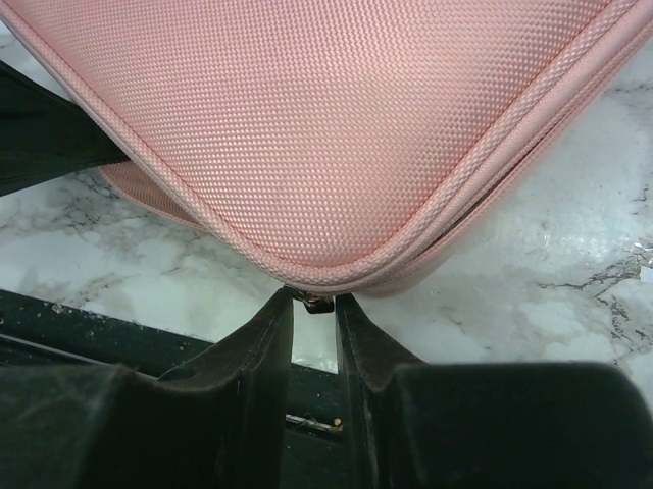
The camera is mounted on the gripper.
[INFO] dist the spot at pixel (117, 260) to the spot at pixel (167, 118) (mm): 143
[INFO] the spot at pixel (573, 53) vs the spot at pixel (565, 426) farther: spot at pixel (573, 53)
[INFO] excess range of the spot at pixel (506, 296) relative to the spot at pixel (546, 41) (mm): 84
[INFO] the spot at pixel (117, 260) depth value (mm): 236
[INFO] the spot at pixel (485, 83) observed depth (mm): 100
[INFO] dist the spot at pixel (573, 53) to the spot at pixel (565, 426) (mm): 102
